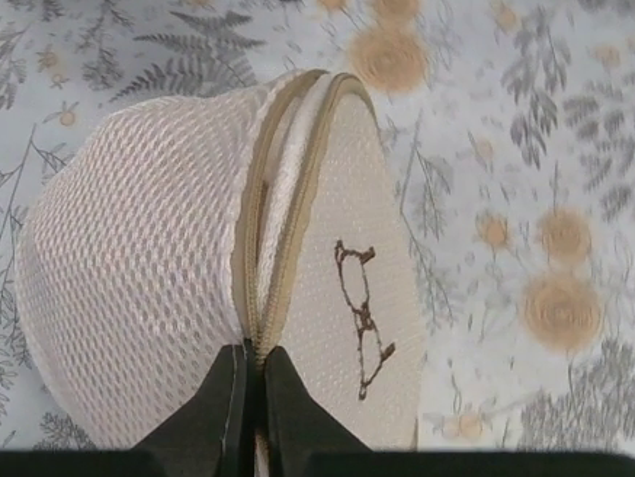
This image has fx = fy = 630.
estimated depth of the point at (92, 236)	18.0 centimetres
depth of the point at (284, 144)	16.8 centimetres
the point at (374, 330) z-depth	21.4 centimetres
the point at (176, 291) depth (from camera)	16.1 centimetres
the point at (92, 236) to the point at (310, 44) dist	23.5 centimetres
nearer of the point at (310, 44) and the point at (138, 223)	the point at (138, 223)
